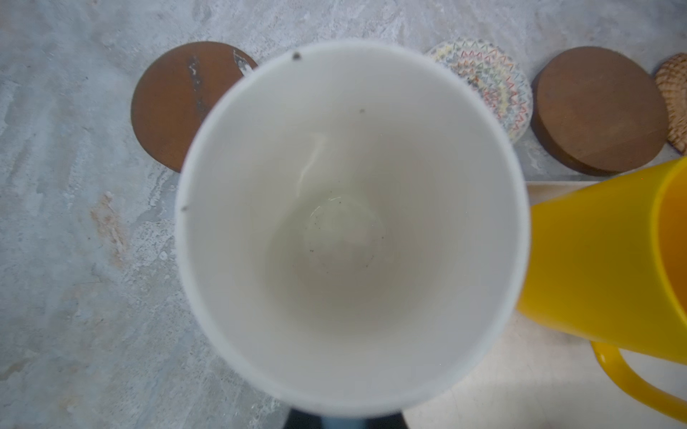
How far from the camera would you say the yellow mug at pixel (x=594, y=260) is?
10.6 cm

How far from the camera would you say point (x=587, y=204) is?
11.7 cm

How far from the camera would you say point (x=137, y=402) is?
16.4 cm

How far from the camera would you say point (x=144, y=94) is?
19.3 cm

How far from the camera would you say point (x=199, y=385) is?
16.6 cm

How far from the camera would you say point (x=398, y=33) is?
22.3 cm

